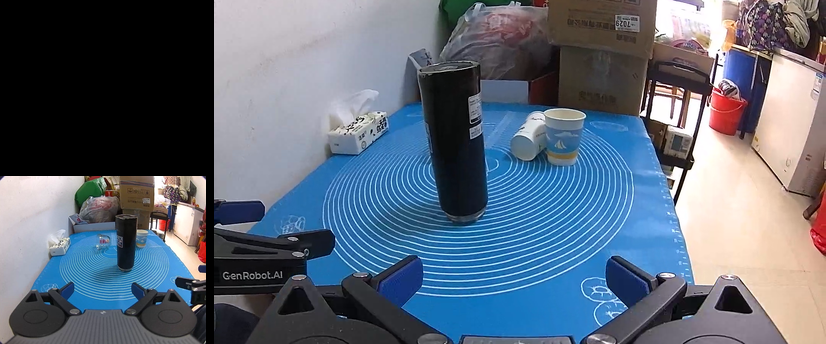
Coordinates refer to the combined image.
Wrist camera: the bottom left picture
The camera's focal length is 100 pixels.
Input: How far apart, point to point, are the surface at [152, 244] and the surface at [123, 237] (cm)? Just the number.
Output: 34.2
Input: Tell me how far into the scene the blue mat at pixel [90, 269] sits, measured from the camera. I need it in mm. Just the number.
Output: 388
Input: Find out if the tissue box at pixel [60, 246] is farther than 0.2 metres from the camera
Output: yes
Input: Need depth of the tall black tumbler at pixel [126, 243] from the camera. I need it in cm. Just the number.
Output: 28.9
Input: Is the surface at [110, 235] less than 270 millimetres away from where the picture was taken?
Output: no
